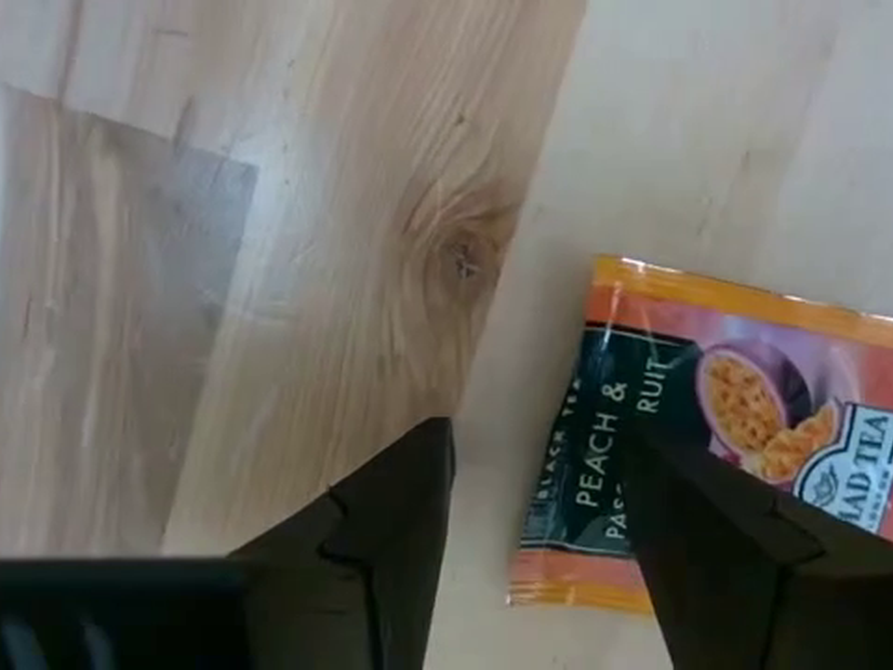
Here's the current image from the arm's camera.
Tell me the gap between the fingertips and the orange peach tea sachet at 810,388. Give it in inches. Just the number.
1.9
